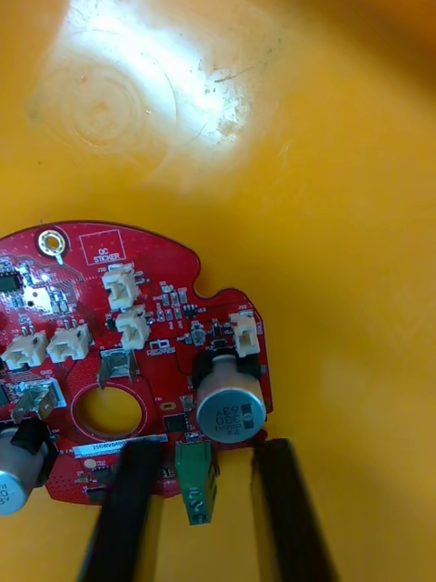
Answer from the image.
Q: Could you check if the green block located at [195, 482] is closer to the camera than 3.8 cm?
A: No
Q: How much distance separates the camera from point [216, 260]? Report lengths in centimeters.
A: 9.8 cm
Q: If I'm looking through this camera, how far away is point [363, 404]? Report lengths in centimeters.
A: 10.7 cm
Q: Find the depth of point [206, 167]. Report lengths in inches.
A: 3.7 in
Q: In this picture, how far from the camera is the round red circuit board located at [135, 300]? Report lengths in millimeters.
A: 86 mm
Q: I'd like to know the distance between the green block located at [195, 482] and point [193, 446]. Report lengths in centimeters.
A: 1.1 cm
